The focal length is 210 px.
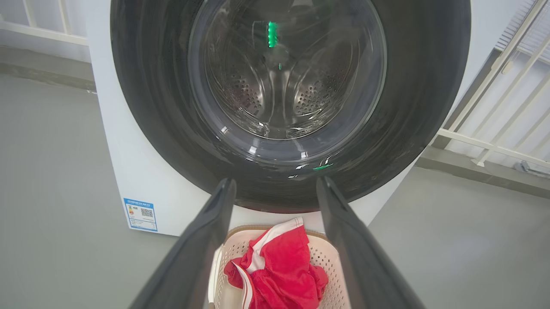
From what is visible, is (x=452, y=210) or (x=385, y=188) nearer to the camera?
(x=385, y=188)

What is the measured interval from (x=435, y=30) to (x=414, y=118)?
4.93 inches

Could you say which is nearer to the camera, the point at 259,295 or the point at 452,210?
the point at 259,295

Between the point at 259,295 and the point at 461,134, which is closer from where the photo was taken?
the point at 259,295

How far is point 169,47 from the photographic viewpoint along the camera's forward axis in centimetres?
30.3

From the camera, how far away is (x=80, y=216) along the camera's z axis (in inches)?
22.22

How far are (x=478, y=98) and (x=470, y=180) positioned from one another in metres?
0.532

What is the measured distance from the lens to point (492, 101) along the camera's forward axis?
121.7 cm

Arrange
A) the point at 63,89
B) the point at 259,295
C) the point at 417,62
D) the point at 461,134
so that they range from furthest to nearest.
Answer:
the point at 461,134 → the point at 63,89 → the point at 259,295 → the point at 417,62

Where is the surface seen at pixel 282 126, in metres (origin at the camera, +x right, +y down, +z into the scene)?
(0.017, -0.045, 0.425)

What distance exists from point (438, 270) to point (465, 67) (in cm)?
74.2

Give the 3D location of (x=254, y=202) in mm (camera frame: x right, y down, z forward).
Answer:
(-41, 113, 433)

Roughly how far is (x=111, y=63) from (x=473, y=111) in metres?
1.816

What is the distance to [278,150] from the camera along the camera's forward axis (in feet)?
1.430

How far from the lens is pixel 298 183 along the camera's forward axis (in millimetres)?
412

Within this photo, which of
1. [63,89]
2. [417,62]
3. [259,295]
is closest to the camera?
[417,62]

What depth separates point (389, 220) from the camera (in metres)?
0.857

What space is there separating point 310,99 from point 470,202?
130.9cm

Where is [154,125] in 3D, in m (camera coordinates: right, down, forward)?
(-0.200, -0.039, 0.348)

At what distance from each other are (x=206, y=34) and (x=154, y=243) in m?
0.540

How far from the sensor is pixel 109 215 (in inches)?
23.20

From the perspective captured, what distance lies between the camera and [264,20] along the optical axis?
32.3cm

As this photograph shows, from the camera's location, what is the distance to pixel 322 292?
0.458m
